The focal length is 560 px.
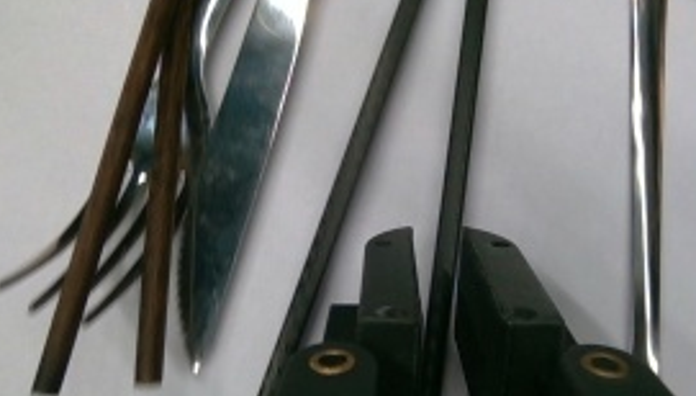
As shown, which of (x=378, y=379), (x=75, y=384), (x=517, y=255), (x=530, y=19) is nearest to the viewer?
(x=378, y=379)

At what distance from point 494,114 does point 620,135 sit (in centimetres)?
2.9

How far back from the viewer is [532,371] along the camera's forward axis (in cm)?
6.9

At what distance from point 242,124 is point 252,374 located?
57 millimetres

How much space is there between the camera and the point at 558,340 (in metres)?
0.069

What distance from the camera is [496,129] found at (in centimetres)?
12.9

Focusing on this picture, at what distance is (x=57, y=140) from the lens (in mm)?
138

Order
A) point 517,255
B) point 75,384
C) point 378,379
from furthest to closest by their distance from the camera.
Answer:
point 75,384 → point 517,255 → point 378,379

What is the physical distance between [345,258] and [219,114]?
0.046 m

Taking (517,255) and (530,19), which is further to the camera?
(530,19)

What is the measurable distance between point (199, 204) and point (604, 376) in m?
0.092

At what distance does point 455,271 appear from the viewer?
0.098m

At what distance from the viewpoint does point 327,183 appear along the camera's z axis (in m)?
0.128

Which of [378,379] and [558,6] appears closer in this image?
[378,379]

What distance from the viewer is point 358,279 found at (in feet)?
0.386

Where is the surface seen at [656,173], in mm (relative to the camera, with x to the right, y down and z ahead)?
(70, -6, 123)

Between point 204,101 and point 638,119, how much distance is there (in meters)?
0.103

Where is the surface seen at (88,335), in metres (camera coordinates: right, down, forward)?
(-0.054, 0.029, 0.118)

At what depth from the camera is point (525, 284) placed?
78 millimetres

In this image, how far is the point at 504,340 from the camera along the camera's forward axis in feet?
0.228

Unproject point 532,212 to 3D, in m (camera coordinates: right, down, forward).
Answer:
(0.041, 0.003, 0.121)
